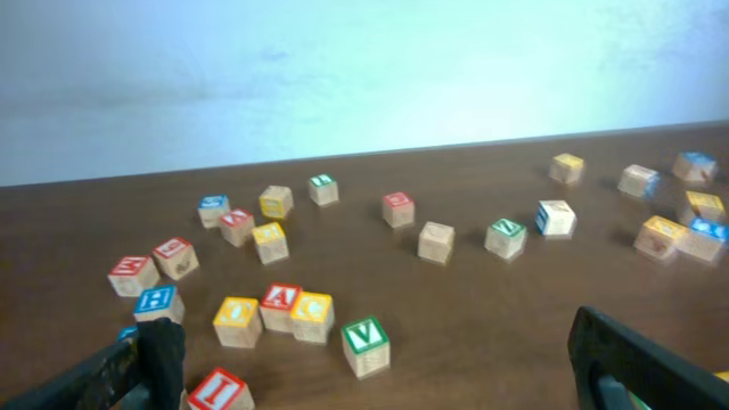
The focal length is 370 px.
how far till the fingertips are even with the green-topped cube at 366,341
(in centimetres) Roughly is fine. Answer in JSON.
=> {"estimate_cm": 14}
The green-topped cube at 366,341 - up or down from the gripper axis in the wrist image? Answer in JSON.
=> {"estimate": "down"}
